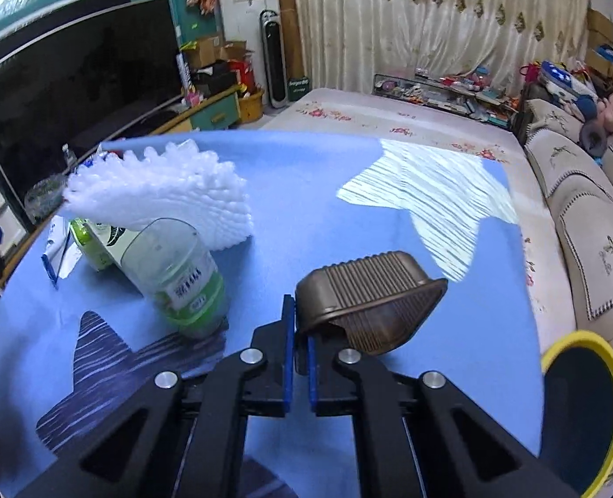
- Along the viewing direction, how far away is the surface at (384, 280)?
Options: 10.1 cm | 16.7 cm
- 10.1 cm
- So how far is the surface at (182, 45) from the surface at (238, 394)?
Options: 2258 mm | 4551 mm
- 2258 mm
